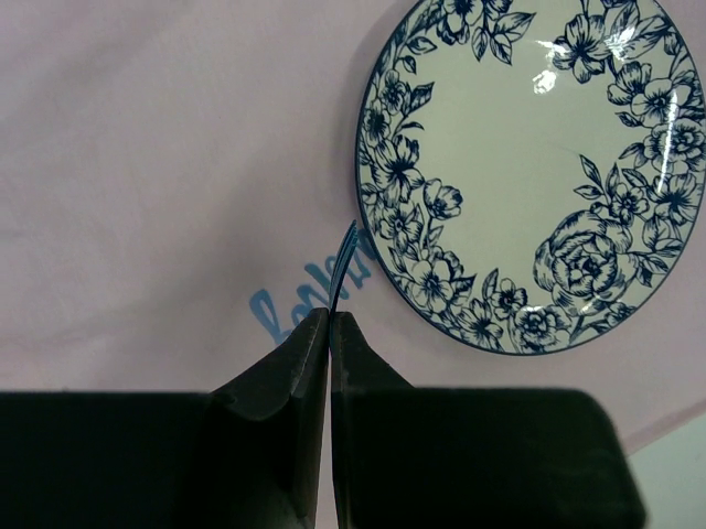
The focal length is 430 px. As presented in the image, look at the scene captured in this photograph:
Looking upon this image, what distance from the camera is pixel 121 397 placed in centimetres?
3.4

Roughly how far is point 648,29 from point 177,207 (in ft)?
0.912

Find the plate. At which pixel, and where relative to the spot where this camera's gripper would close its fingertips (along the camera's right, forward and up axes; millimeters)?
(530,165), offset (111, 100, 78)

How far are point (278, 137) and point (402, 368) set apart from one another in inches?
5.77

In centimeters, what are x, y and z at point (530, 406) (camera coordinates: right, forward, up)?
(1.4, 3.4, -1.1)

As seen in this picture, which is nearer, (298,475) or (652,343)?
(298,475)

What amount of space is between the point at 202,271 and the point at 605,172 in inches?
9.52

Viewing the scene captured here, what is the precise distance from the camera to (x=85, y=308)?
0.217m

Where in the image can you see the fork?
[344,254]

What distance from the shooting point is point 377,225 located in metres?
0.223

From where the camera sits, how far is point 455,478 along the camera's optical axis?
0.030 meters

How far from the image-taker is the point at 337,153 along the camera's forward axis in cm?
22.9

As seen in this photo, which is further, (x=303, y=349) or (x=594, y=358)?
(x=594, y=358)

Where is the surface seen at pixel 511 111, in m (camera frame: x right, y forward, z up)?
(0.092, 0.243, 0.090)

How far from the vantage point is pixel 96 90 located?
0.205 m

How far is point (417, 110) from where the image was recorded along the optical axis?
9.07 inches

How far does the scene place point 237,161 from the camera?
22.1 centimetres

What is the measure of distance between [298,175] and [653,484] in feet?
1.094
